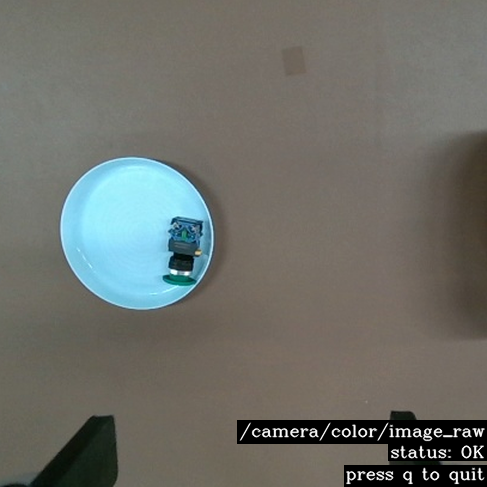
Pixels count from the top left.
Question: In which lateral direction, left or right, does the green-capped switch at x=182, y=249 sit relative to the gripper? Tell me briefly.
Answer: From the hand's current position, the green-capped switch at x=182, y=249 is to the left.

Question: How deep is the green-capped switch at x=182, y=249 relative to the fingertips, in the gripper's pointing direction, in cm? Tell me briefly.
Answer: The approach depth from the fingertips to the green-capped switch at x=182, y=249 is about 37.9 cm.

